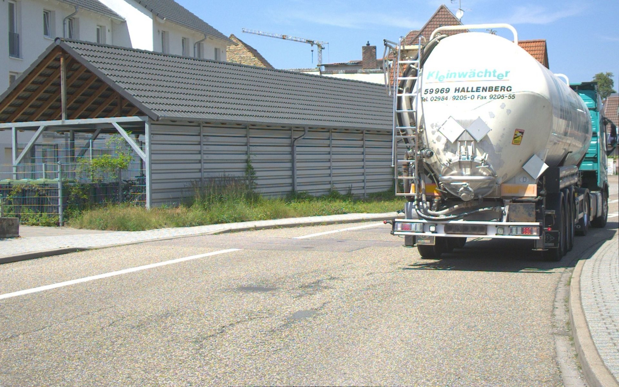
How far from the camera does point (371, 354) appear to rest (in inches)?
373

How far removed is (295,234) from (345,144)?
1213 cm

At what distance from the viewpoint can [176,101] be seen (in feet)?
96.2

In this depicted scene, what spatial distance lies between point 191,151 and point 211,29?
87.6 feet

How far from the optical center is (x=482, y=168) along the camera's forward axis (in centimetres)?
1668

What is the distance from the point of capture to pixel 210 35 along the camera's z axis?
2254 inches

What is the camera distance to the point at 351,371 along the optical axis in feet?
28.3

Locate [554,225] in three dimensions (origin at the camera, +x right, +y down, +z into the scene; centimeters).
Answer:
(411, 59, 1838)

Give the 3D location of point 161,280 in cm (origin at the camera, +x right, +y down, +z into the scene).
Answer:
(-208, 128, 1571)

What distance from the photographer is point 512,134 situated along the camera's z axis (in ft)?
54.9

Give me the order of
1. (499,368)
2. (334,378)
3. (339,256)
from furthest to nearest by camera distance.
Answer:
(339,256) > (499,368) > (334,378)

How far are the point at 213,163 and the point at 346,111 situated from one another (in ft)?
31.1

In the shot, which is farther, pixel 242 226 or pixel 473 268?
pixel 242 226

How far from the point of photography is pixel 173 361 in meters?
9.00

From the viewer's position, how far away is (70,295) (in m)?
13.7

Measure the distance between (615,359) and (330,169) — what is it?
28.3 metres

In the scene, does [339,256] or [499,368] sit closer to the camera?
[499,368]

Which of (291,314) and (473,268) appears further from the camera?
(473,268)

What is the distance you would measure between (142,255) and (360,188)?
19.3 m

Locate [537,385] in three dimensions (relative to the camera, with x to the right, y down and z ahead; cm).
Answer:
(169, 142, 809)

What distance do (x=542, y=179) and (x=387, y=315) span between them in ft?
20.2

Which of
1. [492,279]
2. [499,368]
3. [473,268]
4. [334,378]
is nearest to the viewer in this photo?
[334,378]

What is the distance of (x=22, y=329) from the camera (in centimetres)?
1075
